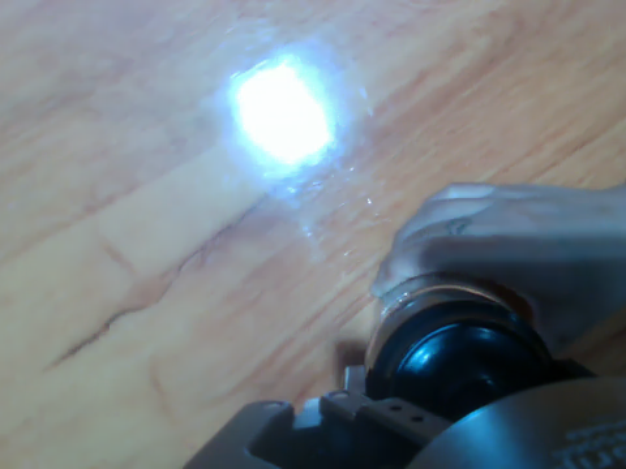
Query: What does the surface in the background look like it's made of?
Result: Wood, or a wood-look material
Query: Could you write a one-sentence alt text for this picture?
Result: A hand holds a round object with a glossy black top near a gripper, above a wood-grained surface with a bright patch of glare.
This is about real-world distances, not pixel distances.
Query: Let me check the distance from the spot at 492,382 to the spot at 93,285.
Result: Around 221 mm.
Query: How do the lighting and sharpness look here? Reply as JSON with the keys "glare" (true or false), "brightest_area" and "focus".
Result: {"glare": true, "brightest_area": "a white spot on the surface, above and left of the center", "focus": "somewhat soft"}
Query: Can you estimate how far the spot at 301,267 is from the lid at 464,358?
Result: Around 143 mm.
